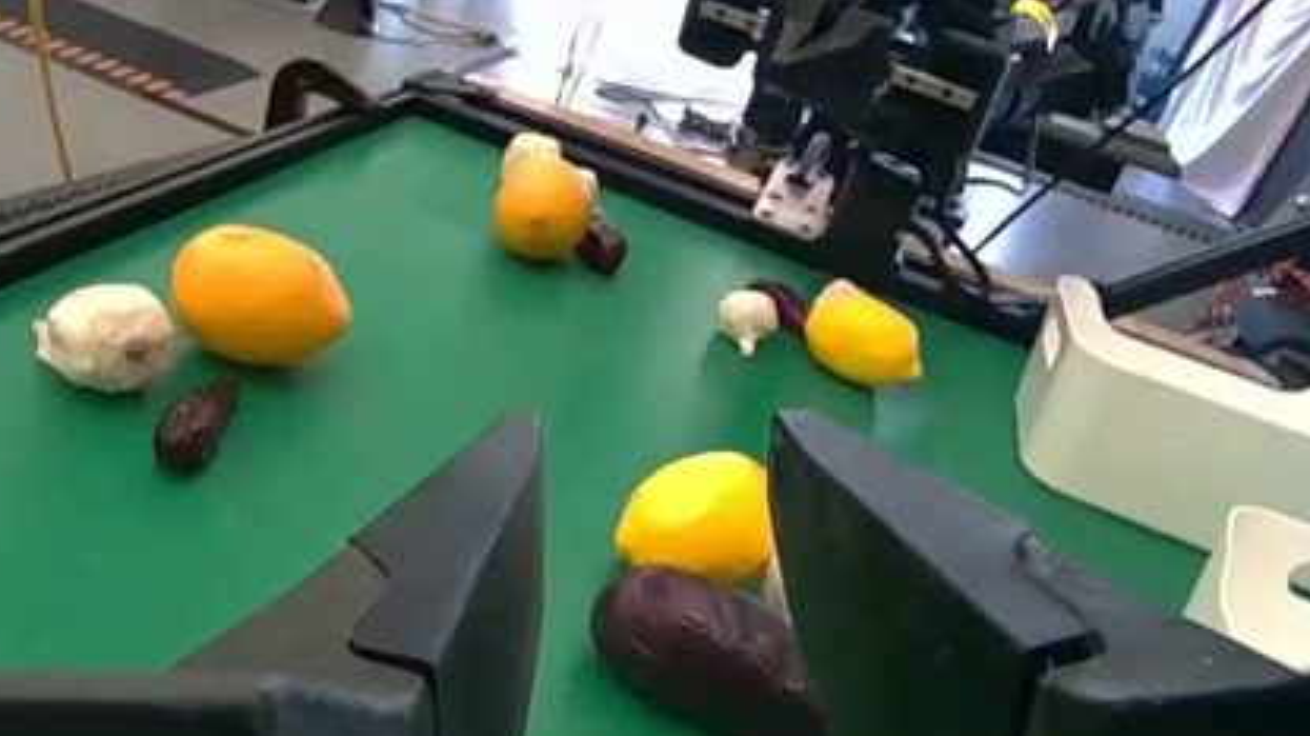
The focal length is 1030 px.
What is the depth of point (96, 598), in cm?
31.8
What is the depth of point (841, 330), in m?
0.585
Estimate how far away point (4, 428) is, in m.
0.374
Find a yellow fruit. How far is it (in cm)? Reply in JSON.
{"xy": [263, 307], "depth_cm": 42.2}
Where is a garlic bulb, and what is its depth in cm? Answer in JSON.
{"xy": [102, 333], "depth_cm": 38.7}
